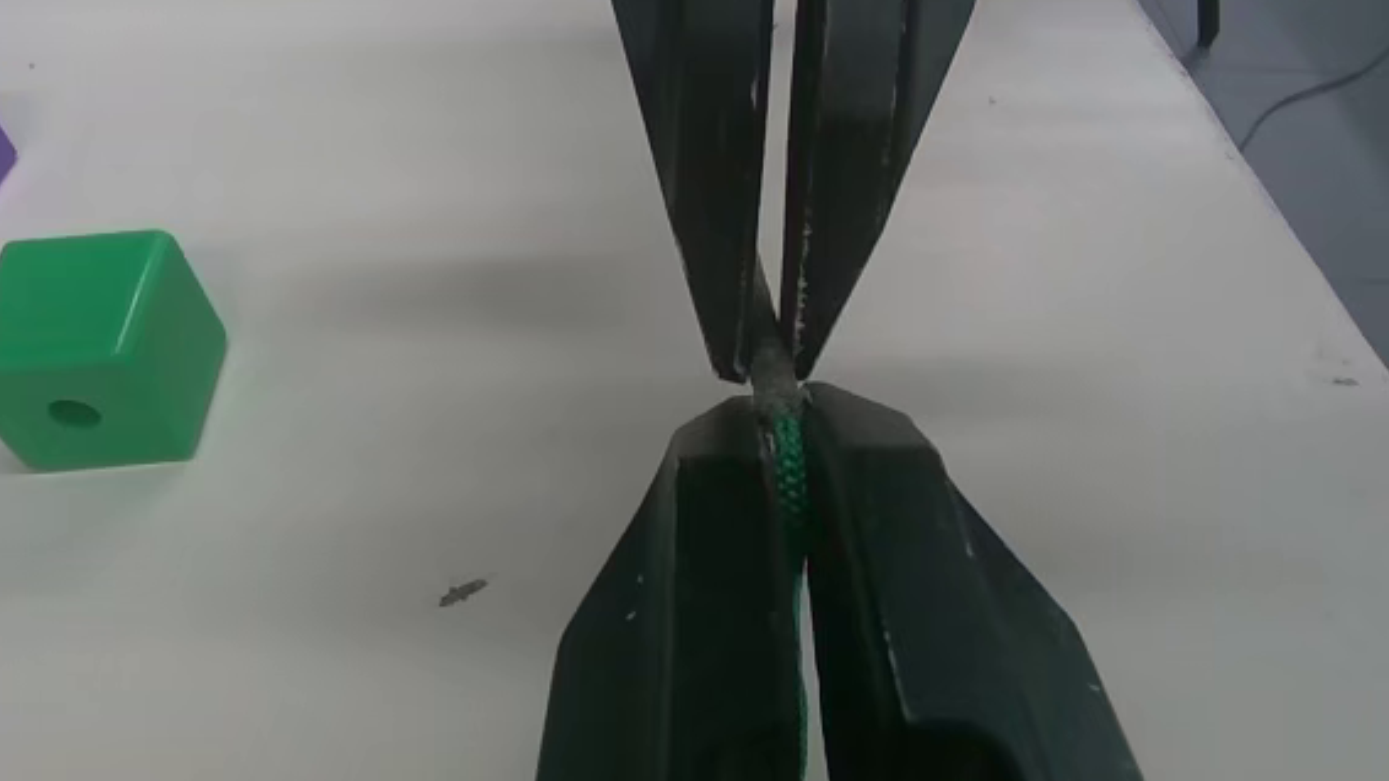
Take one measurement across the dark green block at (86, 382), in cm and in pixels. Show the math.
Actual span ≈ 3.9 cm
Edges: (74, 235), (93, 468)
Apparent span = √((93 - 74)² + (468 - 235)²) = 234 px
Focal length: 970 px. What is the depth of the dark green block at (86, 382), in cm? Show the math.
Distance from the camera = focal length × actual span / apparent span = 970 × 3.9 / 234 = 16.2 cm
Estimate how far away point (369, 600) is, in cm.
14.7
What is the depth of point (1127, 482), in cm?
16.0
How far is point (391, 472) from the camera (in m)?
0.163
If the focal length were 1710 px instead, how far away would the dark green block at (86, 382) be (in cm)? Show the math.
Distance from the camera = focal length × actual span / apparent span = 1710 × 3.9 / 234 = 28.5 cm
